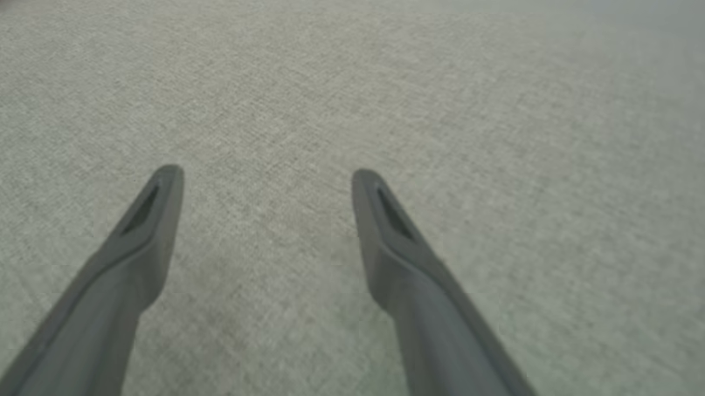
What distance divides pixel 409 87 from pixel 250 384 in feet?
0.419

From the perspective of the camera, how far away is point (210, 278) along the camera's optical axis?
0.364ft

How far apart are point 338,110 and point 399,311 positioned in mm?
98

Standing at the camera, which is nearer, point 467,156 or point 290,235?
point 290,235

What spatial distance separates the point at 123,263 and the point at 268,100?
0.356 ft

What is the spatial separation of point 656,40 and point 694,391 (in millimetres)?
185

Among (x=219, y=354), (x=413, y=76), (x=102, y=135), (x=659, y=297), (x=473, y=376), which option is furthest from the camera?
(x=413, y=76)

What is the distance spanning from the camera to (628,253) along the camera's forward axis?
0.419 ft

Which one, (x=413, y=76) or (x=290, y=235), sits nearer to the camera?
(x=290, y=235)

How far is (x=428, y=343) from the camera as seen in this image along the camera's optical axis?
74mm

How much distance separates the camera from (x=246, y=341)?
0.332 feet

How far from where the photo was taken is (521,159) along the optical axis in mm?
151

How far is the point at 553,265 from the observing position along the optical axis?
0.123 meters

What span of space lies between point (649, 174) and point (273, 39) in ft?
0.523

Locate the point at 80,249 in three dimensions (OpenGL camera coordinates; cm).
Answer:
(-7.9, -1.6, -11.4)

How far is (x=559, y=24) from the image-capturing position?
0.239 m

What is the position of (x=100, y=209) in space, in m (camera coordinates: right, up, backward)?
(-0.079, -0.004, -0.124)

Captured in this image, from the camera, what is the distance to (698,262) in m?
0.128

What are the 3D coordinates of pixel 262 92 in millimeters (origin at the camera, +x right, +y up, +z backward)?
(-37, 44, -170)

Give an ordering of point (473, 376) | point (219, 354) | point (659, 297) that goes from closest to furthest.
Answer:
point (473, 376), point (219, 354), point (659, 297)

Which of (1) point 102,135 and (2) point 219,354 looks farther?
(1) point 102,135

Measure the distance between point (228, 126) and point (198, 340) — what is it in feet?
0.269

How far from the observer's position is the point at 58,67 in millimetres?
179
